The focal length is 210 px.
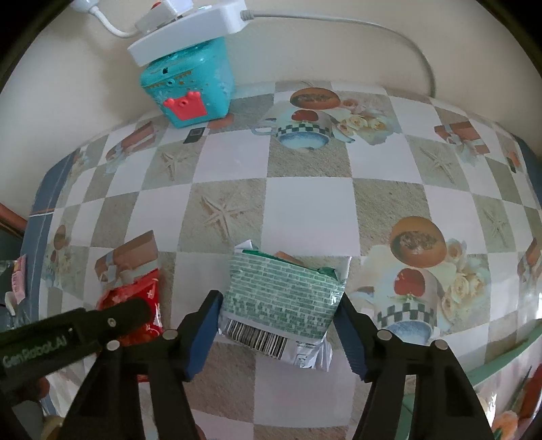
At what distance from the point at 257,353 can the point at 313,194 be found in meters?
0.118

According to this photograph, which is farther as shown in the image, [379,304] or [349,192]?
[349,192]

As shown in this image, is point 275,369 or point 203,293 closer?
point 275,369

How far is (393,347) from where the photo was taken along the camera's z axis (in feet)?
0.209

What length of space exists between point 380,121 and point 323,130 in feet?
0.215

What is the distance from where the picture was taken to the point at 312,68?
0.185 metres

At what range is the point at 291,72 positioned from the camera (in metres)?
0.193

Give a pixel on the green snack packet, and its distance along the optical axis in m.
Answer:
(285, 301), 0.101 m

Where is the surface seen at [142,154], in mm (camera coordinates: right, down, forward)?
(-158, -100, 197)

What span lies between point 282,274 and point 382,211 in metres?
0.091

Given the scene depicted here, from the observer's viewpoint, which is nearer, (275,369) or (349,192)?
(275,369)

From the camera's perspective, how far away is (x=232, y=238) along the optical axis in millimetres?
146

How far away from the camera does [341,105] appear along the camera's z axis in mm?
178

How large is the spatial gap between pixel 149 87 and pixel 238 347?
235mm

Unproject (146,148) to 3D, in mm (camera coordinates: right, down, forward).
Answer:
(-153, -108, 199)

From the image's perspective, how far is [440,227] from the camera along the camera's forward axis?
128mm

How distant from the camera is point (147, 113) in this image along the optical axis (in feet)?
0.741

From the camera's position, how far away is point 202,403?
11.0cm
